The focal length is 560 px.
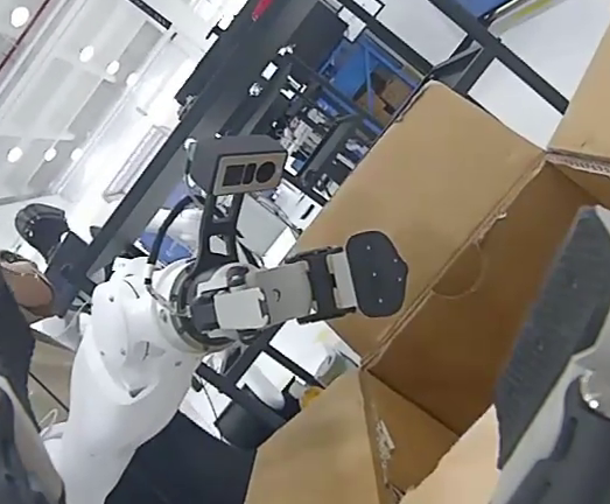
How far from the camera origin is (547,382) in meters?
0.08

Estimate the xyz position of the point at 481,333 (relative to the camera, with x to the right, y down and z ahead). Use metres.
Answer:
(0.140, 0.068, 0.469)

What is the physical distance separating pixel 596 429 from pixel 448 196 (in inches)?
16.68

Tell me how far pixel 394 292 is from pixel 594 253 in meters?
0.30

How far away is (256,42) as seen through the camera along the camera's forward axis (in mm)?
909

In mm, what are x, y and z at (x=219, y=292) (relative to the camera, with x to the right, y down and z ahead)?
(-58, 29, 380)

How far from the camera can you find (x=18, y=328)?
104 mm

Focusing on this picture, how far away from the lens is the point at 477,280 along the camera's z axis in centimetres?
45.9

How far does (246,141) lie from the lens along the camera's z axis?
1.360ft

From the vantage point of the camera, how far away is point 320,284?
396 mm

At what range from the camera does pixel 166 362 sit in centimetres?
47.9

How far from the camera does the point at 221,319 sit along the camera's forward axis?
37.2 centimetres

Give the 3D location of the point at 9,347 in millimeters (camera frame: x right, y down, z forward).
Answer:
(-51, 17, 100)

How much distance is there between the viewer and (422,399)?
48.3 centimetres

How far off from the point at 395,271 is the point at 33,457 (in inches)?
12.36
